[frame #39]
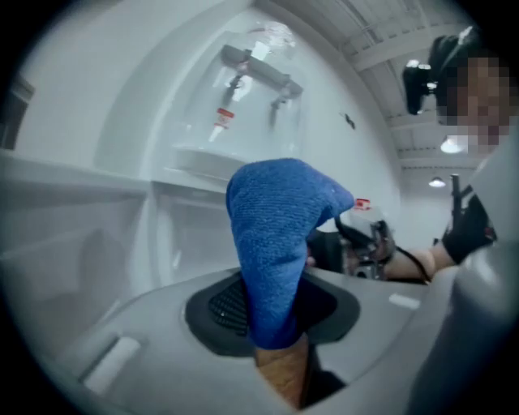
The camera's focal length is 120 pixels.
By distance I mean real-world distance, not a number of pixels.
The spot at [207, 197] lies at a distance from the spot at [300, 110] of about 329 millimeters.
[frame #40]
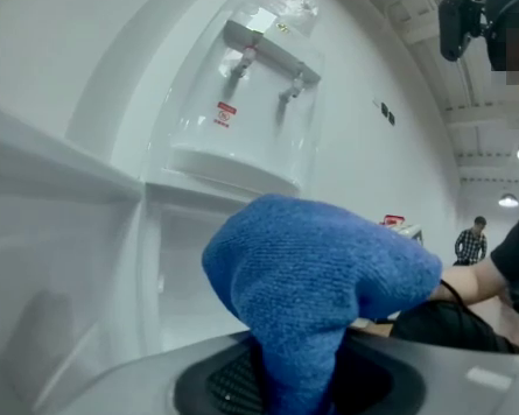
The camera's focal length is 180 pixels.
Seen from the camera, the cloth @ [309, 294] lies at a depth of 61 millimeters.
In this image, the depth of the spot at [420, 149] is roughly 1347 millimeters.
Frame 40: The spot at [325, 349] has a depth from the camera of 55 millimeters.
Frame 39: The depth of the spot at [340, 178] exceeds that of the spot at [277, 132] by 519 millimeters.
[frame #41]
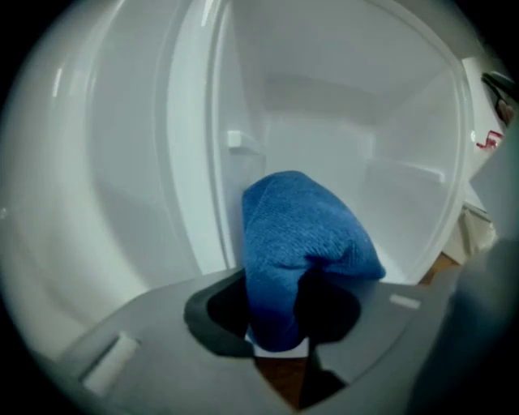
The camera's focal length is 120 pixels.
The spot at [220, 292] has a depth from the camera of 59 millimeters.
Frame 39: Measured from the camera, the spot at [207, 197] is 221 millimeters away.
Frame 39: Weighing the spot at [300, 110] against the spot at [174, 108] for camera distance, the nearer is the spot at [174, 108].
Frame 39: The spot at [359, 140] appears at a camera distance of 999 millimeters.
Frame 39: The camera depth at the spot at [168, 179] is 151 millimeters.
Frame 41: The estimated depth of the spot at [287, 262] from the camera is 70 millimeters.
